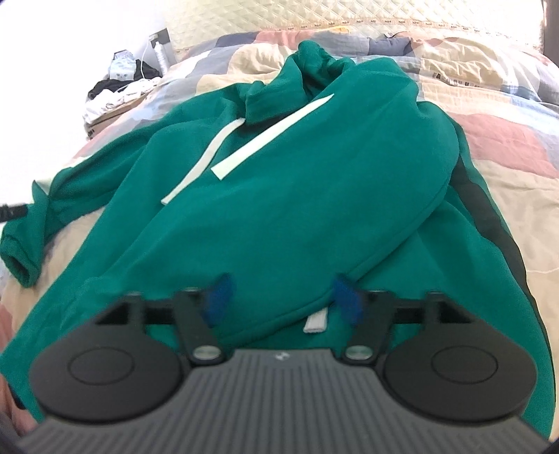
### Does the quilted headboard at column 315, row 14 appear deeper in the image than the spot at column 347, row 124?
Yes.

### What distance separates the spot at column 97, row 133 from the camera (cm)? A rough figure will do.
It's about 100 cm away.

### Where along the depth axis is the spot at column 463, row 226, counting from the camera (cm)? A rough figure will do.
Close to 18 cm.

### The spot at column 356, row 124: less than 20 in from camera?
Yes.

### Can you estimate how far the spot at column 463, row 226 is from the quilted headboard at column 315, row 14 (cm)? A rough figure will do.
Around 101 cm.

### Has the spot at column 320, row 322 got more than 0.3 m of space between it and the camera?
No.

